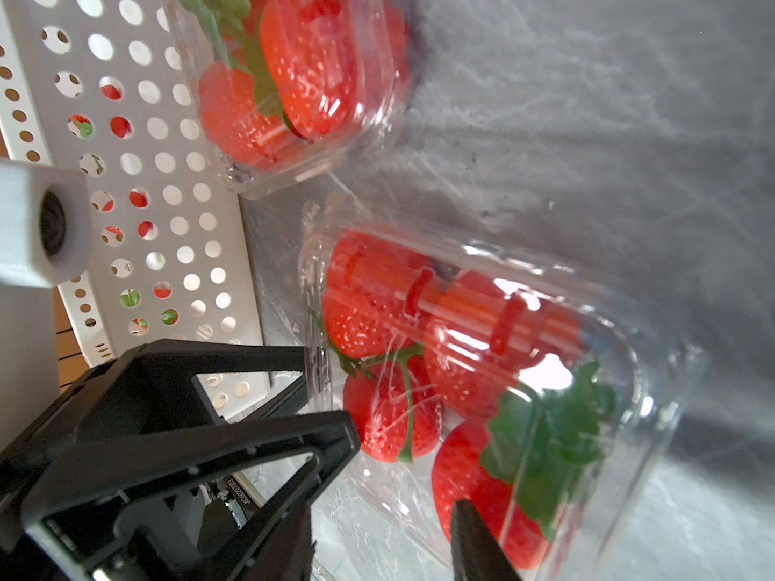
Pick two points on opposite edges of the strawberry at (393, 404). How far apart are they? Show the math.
True size ≈ 3.3 cm
Edges: (376, 366), (416, 456)
Size in the image = √((416 − 376)² + (456 − 366)²) = 98 px
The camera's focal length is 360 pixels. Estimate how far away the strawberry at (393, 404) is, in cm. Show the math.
Depth = focal length × true size / size in the image = 360 × 3.3 / 98 = 12.1 cm
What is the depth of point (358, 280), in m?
0.116
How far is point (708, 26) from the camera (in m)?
0.068
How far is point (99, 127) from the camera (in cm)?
16.0
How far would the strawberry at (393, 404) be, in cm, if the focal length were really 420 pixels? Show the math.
Depth = focal length × true size / size in the image = 420 × 3.3 / 98 = 14.1 cm
